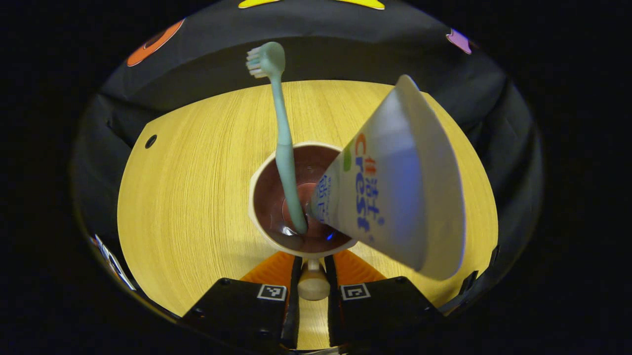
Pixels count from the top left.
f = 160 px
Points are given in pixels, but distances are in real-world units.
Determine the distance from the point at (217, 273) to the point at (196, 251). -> Estimated: 6 cm.
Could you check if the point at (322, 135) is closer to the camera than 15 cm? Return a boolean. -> False
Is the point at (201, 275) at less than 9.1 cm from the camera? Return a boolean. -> False
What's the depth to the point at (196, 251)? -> Depth: 21 cm.
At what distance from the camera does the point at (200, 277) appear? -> The depth is 19 cm.
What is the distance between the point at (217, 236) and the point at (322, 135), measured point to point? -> My estimate is 31 cm.
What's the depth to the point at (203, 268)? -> About 20 cm from the camera.
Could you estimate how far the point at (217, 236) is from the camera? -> Roughly 23 cm from the viewpoint.
